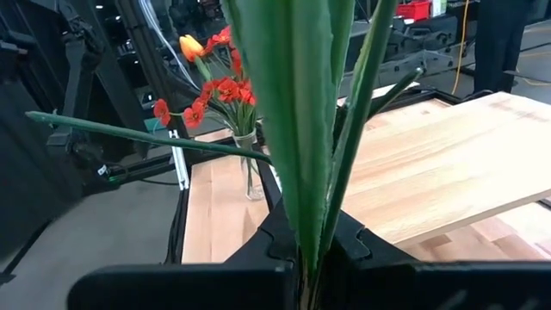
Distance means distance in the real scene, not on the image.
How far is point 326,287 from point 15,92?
102.17 inches

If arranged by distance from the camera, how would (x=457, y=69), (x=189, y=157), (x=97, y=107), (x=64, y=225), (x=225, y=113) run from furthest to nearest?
1. (x=457, y=69)
2. (x=97, y=107)
3. (x=64, y=225)
4. (x=189, y=157)
5. (x=225, y=113)

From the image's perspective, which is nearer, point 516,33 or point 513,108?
point 513,108

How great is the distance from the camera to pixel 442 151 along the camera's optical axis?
1.138 ft

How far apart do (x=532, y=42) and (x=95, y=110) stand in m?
4.952

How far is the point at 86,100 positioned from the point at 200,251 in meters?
0.516

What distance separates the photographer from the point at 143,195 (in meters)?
2.158

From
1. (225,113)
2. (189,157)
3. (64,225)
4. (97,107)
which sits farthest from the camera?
(97,107)

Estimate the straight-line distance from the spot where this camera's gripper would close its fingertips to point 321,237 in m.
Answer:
0.031

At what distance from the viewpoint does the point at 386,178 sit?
0.323 m

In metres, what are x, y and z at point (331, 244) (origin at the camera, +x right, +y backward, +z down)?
(0.013, -0.071, 0.023)

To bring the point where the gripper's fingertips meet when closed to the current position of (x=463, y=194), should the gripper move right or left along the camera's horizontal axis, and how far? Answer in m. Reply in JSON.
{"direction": "right", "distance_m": 0.174}

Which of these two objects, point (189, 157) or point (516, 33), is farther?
point (516, 33)

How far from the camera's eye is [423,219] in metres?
0.261

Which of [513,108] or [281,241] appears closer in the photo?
[281,241]

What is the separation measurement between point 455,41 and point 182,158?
3.900 m

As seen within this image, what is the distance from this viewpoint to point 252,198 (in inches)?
22.64

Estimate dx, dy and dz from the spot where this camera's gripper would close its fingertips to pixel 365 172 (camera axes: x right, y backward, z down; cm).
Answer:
(9.3, -23.2, 0.4)

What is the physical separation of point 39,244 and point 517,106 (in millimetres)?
2536

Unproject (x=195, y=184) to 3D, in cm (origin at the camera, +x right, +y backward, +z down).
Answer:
(-20.3, -65.6, 7.1)

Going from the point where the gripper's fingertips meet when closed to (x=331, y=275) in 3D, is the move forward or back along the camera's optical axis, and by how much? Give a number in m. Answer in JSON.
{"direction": "back", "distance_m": 0.038}

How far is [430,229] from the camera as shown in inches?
9.79

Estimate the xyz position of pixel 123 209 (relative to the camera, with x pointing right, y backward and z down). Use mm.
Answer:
(-1155, -2030, 404)

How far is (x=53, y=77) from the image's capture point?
212.9 cm

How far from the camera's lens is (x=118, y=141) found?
2734 millimetres

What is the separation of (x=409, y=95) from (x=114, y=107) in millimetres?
2481

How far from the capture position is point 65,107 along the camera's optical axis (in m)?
0.650
